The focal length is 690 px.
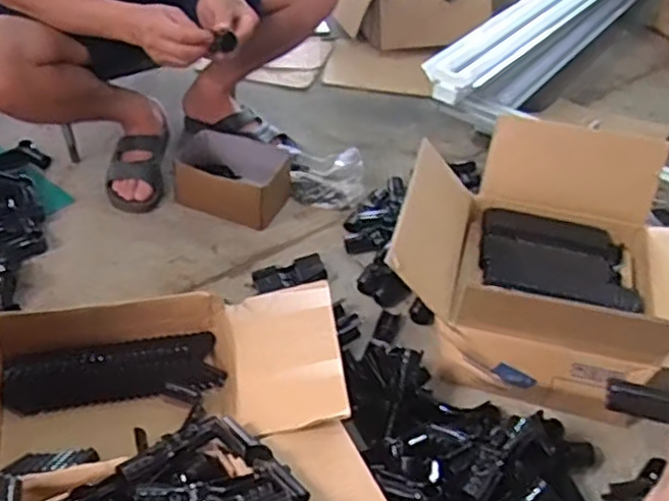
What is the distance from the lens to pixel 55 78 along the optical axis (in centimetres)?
109.7

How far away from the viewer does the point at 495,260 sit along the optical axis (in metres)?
1.12

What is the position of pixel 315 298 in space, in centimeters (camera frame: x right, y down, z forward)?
(-2.6, 6.6, 94.4)

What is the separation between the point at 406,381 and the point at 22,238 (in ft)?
2.33

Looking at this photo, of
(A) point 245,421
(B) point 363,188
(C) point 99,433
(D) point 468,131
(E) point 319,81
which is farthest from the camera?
(E) point 319,81

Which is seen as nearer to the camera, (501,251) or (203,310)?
(203,310)

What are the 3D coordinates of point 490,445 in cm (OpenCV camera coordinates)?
(17.5, 22.1, 79.8)

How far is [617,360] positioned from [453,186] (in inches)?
14.30

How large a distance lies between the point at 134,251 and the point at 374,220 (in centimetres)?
43.1

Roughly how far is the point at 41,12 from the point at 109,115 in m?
0.23

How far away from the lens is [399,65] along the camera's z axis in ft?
5.75

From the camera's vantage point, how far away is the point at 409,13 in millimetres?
1726

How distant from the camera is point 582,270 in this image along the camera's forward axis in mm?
1125

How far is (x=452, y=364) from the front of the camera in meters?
1.02

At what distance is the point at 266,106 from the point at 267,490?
104.5 centimetres

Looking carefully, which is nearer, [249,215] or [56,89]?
[56,89]

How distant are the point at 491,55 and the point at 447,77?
0.11m

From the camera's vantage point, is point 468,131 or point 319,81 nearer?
point 468,131

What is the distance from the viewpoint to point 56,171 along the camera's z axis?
1.36m

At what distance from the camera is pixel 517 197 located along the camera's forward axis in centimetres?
117.3

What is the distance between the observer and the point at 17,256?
1.15 meters

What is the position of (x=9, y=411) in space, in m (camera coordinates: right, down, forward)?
(-0.449, 0.224, 0.922)

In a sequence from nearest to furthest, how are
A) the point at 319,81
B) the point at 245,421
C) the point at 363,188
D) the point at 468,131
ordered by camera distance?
the point at 245,421
the point at 363,188
the point at 468,131
the point at 319,81
